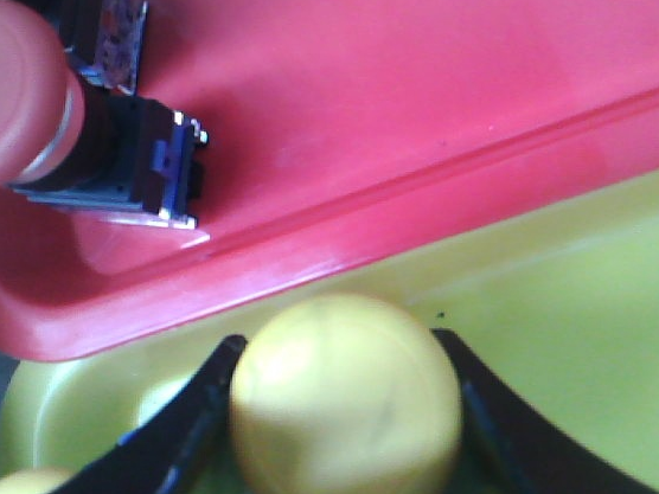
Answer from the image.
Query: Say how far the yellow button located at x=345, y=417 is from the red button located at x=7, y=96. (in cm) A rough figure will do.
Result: 8 cm
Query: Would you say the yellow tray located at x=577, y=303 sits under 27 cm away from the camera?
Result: Yes
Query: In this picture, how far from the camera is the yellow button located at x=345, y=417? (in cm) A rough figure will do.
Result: 9 cm
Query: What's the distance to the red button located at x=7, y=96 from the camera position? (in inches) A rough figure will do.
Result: 4 in
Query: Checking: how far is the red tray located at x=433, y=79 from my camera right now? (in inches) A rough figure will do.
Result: 7 in
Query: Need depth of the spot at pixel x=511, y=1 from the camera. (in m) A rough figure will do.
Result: 0.18 m
